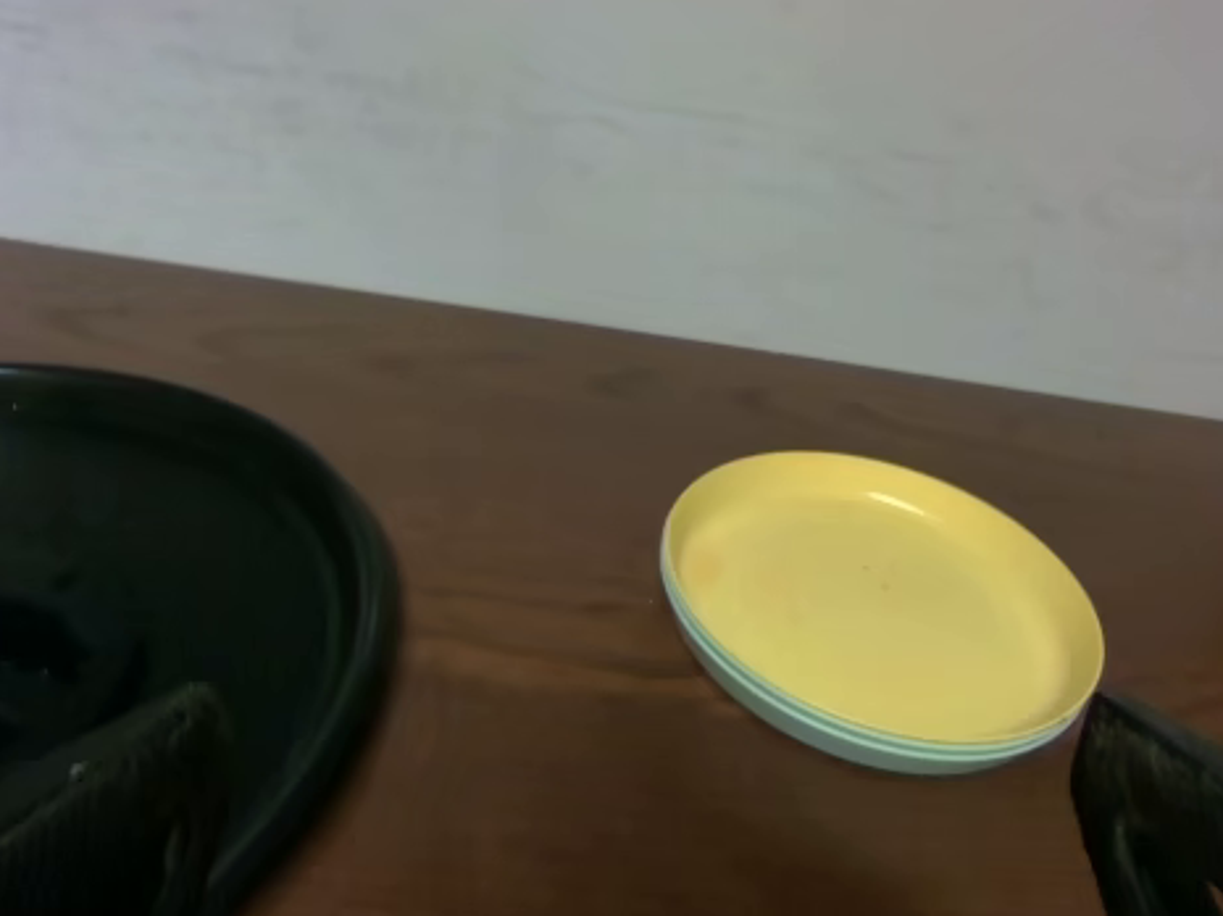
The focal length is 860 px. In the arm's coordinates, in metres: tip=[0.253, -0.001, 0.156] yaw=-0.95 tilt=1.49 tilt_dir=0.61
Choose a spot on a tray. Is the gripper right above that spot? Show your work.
Tray: pixel (46, 588)
Spot straight below the gripper: below the image
Offset right in the image ~ -0.205 m
Offset up in the image ~ 0.177 m
Image right, in the arm's axes = (cos(yaw), sin(yaw)) = (cos(-0.95), sin(-0.95)) = (0.582, -0.813)
Image up, in the arm's axes = (-sin(yaw), cos(yaw)) = (0.813, 0.582)
Move = offset right * image right + offset up * image up = -0.205 * (0.582, -0.813) + 0.177 * (0.813, 0.582) = (0.025, 0.270) m
New position = tip + move = (0.253, -0.001) + (0.025, 0.270) = (0.278, 0.269) m
Distance to move = sqrt(0.025**2 + 0.270**2) = 0.271 m
Lined up (within 0.02 m)? 0.271 >= 0.02, so no
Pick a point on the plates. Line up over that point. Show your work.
Plates: pixel (885, 609)
Spot straight below the gripper: below the image
Offset right in the image ~ 0.122 m
Offset up in the image ~ 0.230 m
Image right, in the arm's axes = (cos(yaw), sin(yaw)) = (cos(-0.95), sin(-0.95)) = (0.582, -0.813)
Image up, in the arm's axes = (-sin(yaw), cos(yaw)) = (0.813, 0.582)
Move = offset right * image right + offset up * image up = 0.122 * (0.582, -0.813) + 0.230 * (0.813, 0.582) = (0.258, 0.035) m
New position = tip + move = (0.253, -0.001) + (0.258, 0.035) = (0.511, 0.034) m
Distance to move = sqrt(0.258**2 + 0.035**2) = 0.260 m
Lined up before the move (within 0.02 m)? 0.260 >= 0.02, so no
